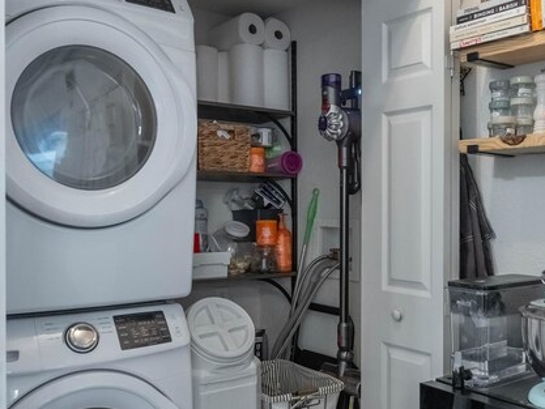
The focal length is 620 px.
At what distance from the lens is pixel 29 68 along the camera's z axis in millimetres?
1792

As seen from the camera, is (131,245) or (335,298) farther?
(335,298)

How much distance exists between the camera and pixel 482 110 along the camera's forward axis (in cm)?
218

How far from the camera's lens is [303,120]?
10.6ft

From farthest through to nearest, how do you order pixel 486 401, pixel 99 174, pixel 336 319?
1. pixel 336 319
2. pixel 99 174
3. pixel 486 401

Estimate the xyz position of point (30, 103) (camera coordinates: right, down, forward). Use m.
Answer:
(-0.68, -0.28, 1.81)

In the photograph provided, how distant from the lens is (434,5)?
6.90 ft

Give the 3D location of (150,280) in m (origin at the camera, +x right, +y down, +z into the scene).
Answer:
(-0.38, 0.24, 1.97)

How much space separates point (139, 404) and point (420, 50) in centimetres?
148

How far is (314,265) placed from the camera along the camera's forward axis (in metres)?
3.05

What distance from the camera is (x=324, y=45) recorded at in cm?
310

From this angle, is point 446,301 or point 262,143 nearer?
point 446,301

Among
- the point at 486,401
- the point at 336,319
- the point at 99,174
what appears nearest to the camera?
the point at 486,401

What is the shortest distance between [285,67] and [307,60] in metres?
0.12

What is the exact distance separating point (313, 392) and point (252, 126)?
1365 mm

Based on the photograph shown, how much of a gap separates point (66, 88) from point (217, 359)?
0.99m

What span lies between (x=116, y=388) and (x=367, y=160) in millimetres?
1205

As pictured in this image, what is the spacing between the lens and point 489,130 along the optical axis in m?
1.99

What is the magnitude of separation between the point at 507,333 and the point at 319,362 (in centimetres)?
140

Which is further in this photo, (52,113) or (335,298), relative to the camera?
(335,298)

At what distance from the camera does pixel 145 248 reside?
1944 mm

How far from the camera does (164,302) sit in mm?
2119

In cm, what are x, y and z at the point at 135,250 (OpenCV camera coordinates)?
(-42, 14, 192)
